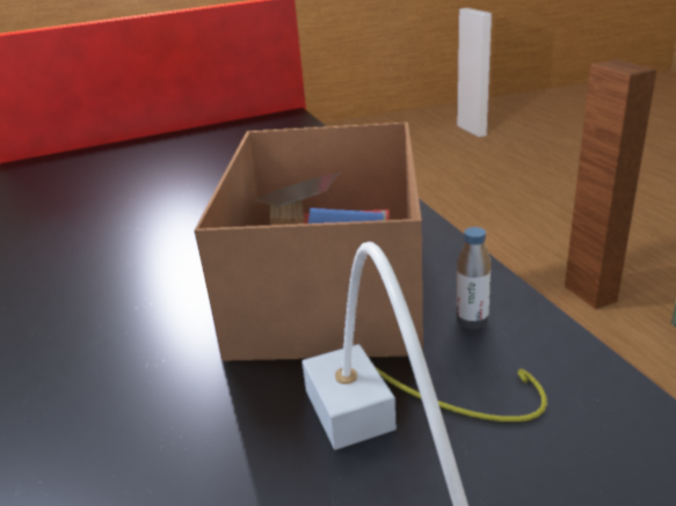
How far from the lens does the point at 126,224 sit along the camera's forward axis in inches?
54.22

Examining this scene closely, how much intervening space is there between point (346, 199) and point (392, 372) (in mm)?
443

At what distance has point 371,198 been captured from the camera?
4.019ft

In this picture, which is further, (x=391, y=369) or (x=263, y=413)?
(x=391, y=369)

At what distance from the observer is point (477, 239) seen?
0.89 meters

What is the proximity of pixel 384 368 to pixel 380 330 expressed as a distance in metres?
0.06

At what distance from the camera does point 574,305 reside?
2.44m

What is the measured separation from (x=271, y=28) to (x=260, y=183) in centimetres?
88.0

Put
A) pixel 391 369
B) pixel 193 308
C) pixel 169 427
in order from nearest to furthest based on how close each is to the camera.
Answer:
pixel 169 427 < pixel 391 369 < pixel 193 308

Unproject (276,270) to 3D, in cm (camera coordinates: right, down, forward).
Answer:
(-8.4, 2.4, 85.3)

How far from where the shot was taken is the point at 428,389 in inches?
18.74

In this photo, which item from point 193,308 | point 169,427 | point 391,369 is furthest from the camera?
point 193,308

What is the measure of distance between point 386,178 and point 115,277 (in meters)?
0.55

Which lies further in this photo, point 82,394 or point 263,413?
point 82,394

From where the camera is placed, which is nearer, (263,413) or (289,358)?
(263,413)

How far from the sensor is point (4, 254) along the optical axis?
51.02 inches

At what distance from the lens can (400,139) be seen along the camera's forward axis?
3.813 ft

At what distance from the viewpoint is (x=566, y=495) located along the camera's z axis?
27.10 inches

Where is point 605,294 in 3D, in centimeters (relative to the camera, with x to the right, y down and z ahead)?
(101.8, 15.9, 238.7)

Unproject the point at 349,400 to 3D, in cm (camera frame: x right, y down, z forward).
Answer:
(1.4, 17.9, 76.1)

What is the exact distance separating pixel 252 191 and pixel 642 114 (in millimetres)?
1493

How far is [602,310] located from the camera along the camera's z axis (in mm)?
2398

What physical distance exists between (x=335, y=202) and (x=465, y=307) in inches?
15.53
